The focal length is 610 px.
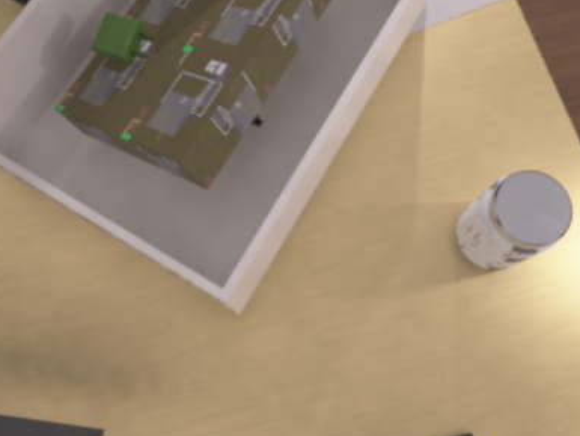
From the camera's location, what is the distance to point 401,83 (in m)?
0.65

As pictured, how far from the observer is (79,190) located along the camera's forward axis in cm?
62.2

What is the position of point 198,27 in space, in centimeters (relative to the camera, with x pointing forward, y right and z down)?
(55.6, -8.6, -17.7)

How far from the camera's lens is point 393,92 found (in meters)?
0.65

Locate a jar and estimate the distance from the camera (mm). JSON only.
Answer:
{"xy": [514, 221], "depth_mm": 499}

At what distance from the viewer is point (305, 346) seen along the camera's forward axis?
588 millimetres

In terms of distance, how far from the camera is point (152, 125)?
1.708ft

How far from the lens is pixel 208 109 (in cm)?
50.5

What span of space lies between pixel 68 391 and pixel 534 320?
45.0 centimetres

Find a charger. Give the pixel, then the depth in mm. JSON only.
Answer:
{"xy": [119, 38], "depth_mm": 554}

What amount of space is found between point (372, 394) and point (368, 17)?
0.40m

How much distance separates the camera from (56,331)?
593mm

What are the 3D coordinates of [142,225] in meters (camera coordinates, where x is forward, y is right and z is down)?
(0.613, -0.150, 0.007)

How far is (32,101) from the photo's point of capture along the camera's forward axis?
613 millimetres
